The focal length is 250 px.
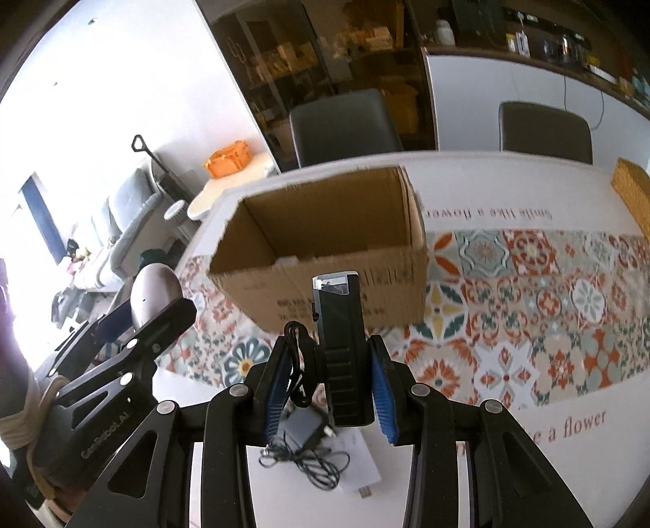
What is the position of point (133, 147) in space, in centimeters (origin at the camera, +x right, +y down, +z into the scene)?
(-138.0, -93.6, 117.3)

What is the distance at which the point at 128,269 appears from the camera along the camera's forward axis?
144.1 centimetres

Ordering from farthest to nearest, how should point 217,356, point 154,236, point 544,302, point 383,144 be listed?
point 154,236 → point 383,144 → point 217,356 → point 544,302

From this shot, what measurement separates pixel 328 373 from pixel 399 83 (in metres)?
1.274

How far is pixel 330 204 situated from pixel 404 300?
167 mm

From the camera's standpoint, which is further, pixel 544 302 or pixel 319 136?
pixel 319 136

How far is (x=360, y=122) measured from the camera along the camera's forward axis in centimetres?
78.3

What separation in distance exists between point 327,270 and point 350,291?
0.368 feet

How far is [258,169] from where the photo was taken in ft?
4.497

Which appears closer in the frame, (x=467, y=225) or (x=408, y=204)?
(x=408, y=204)

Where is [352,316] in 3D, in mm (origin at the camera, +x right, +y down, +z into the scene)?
(11, 16, 110)

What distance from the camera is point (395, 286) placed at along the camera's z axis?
237 mm

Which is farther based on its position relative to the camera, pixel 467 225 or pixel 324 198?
pixel 467 225

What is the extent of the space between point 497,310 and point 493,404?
28.4 centimetres

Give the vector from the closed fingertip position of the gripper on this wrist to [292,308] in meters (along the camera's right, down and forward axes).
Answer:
(-0.043, -0.004, 0.158)

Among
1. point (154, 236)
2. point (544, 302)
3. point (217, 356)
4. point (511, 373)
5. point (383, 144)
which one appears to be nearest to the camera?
point (511, 373)

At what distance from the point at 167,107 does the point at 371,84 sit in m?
1.466

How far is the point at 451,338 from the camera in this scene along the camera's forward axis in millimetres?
291

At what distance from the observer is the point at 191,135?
144.0 centimetres

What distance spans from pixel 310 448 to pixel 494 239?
411 mm

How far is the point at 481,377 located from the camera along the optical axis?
0.249 m

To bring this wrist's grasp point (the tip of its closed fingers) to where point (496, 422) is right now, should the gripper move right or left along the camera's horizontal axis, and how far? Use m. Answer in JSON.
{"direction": "right", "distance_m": 0.052}

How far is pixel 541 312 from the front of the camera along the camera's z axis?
25.9 centimetres

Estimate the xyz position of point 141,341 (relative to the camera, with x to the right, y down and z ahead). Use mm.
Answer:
(-96, 32, 100)

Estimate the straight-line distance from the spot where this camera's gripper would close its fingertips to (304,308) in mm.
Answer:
162

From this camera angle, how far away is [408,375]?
0.089 m

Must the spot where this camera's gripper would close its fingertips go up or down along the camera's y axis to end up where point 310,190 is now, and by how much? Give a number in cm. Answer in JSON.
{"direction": "up", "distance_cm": 15.6}
